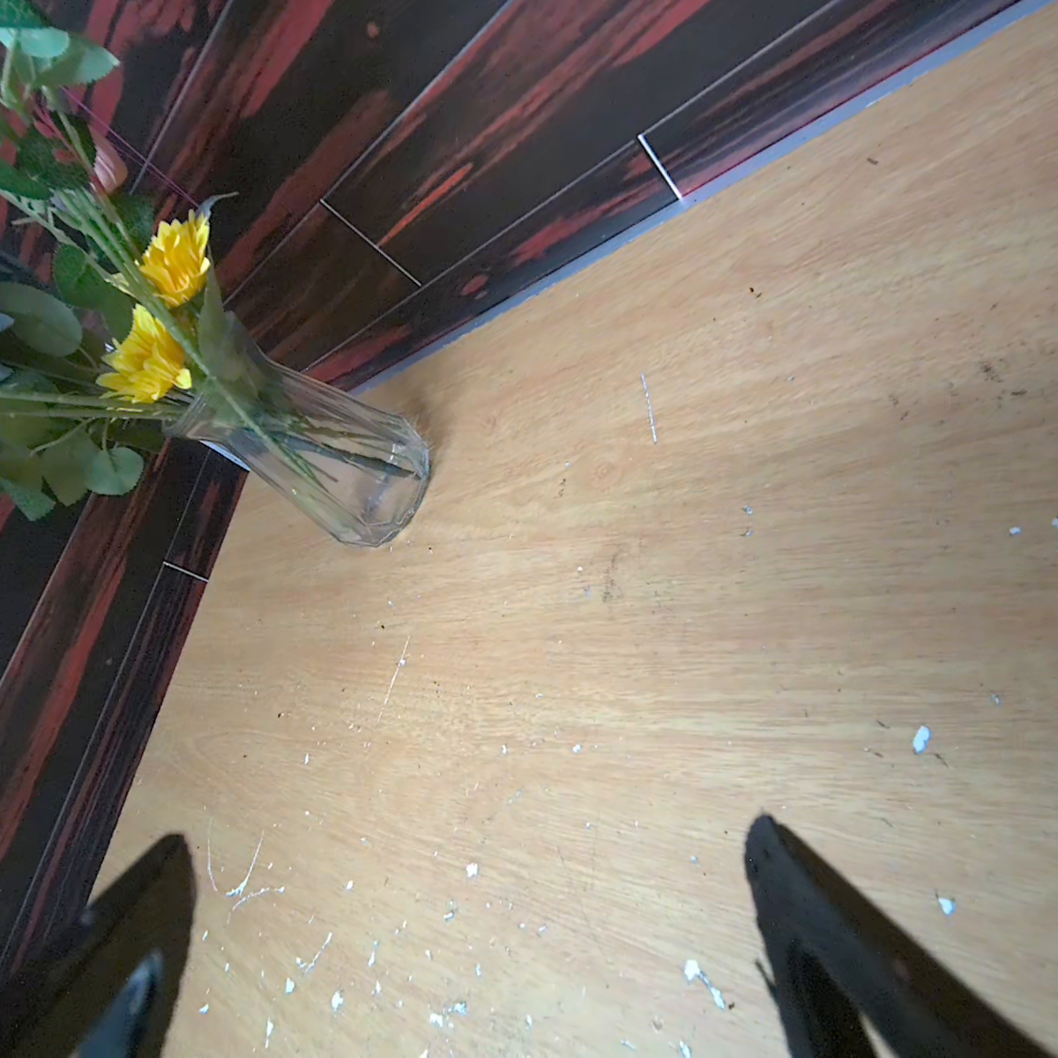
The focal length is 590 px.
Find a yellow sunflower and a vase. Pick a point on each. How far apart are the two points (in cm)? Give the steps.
Yellow sunflower: pixel (145, 361), depth ≈ 37.0 cm
Vase: pixel (345, 457), depth ≈ 44.1 cm
Offset in the image plane ≈ 12.2 cm
Depth offset = 44.1 - 37.0 = 7.1 cm
Straight-line distance = √(offset in the image plane² + depth offset²) = √(12.2² + 7.1²) = 14.1 cm
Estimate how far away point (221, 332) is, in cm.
37.3
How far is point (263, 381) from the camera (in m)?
0.402
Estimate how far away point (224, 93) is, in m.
0.425
